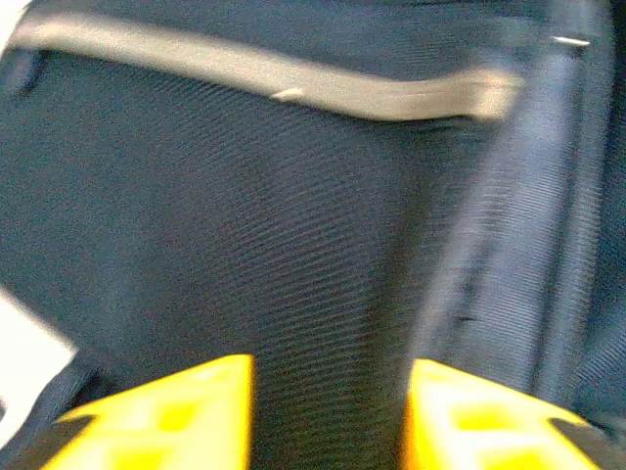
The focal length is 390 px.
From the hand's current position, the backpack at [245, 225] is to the left.
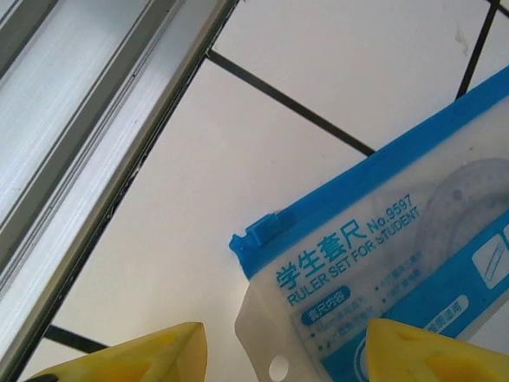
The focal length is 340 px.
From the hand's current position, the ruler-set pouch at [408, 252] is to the right.
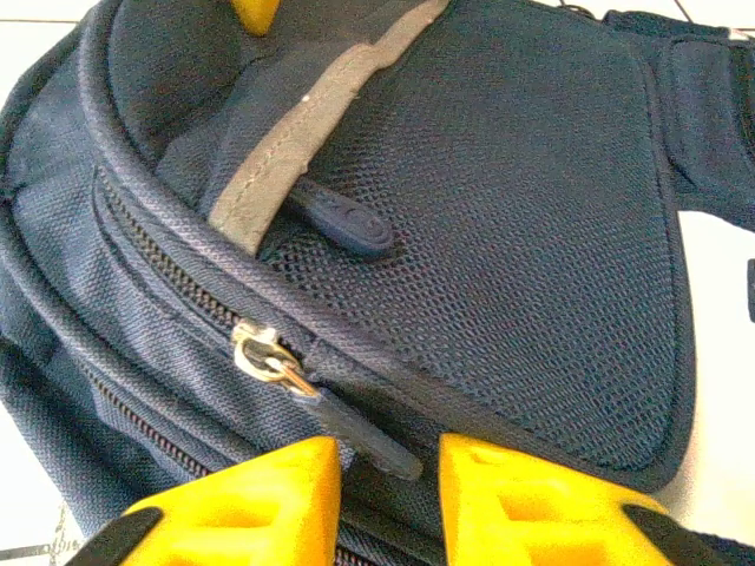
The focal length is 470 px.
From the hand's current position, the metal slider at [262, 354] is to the left.
